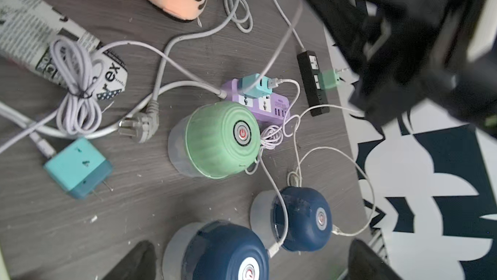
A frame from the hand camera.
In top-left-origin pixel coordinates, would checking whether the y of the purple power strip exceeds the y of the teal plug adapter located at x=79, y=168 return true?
no
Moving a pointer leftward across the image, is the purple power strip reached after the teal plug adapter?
no
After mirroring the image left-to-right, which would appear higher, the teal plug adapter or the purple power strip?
the purple power strip
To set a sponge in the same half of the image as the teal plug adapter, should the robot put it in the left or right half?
left
